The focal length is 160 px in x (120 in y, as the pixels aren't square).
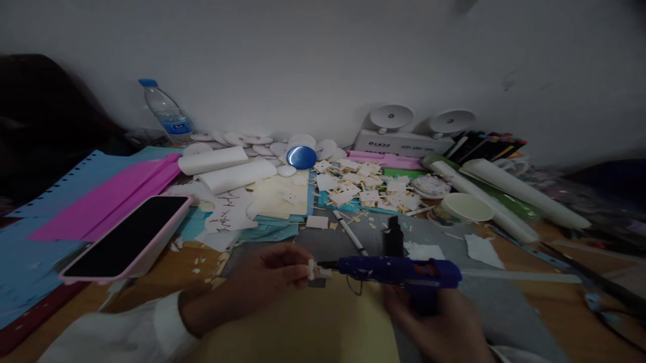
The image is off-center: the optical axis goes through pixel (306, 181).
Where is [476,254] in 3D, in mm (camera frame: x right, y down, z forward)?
(301, 173, 284)

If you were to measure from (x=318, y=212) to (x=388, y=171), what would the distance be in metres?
0.26

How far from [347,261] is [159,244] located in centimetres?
28.2

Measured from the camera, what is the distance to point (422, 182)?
0.38m

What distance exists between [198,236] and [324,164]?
1.103ft

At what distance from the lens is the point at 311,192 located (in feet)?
1.22

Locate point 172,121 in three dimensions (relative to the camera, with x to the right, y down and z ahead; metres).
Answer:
(-0.365, -0.216, 0.436)

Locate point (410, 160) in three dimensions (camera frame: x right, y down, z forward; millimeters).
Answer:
(297, -78, 456)

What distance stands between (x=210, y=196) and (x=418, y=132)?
544 mm

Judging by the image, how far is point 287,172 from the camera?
41.7 cm

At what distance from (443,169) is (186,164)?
59.6cm

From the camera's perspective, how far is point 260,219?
1.003 ft

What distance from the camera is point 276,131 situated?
49.6 cm

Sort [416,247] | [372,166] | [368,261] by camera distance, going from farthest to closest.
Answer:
[372,166]
[416,247]
[368,261]

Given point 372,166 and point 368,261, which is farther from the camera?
point 372,166

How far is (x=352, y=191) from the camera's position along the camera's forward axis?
358mm

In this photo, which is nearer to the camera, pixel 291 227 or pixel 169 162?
pixel 291 227

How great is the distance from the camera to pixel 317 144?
45.7cm

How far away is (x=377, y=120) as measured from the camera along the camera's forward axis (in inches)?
15.49

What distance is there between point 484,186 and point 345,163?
315 millimetres

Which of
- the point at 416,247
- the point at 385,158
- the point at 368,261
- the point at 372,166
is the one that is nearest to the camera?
the point at 368,261

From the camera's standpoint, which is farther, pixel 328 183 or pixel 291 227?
pixel 328 183

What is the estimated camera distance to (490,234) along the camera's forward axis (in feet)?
1.04
